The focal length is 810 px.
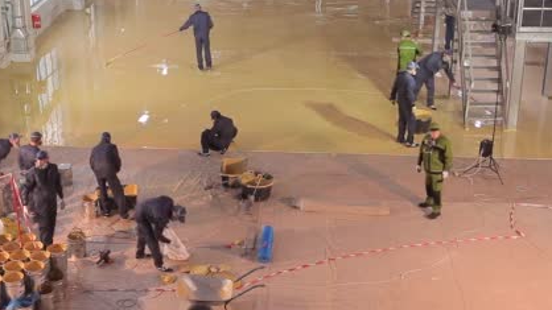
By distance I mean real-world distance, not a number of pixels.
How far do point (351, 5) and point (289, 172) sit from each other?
1389 centimetres

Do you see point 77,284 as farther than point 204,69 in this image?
No

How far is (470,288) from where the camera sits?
455 inches

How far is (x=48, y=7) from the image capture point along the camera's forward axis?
957 inches

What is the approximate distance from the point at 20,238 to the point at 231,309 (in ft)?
10.4

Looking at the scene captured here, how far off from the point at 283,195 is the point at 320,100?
512 cm

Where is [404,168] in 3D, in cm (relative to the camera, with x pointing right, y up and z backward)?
(243, -25, -1534)

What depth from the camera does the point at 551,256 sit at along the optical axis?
12400mm

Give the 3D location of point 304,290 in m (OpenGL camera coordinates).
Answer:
(0.40, -1.91, -11.40)

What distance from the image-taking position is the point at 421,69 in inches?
702

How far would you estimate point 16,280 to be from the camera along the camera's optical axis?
1041 cm

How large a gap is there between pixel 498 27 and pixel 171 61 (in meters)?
8.63

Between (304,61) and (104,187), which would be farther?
(304,61)

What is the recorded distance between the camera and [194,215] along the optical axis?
1336 centimetres

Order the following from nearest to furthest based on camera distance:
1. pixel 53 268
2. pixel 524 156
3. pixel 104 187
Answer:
pixel 53 268 → pixel 104 187 → pixel 524 156

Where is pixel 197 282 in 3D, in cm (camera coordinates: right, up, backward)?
(-103, -167, -1052)

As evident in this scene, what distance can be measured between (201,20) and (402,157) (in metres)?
6.82

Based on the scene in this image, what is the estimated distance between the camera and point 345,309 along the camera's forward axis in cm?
1102

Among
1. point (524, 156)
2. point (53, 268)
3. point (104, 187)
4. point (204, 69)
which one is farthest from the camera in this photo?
point (204, 69)

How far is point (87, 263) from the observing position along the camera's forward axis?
1189 cm

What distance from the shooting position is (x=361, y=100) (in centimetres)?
1886

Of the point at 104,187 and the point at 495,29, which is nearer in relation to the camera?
the point at 104,187

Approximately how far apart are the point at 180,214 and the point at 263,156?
15.3 ft
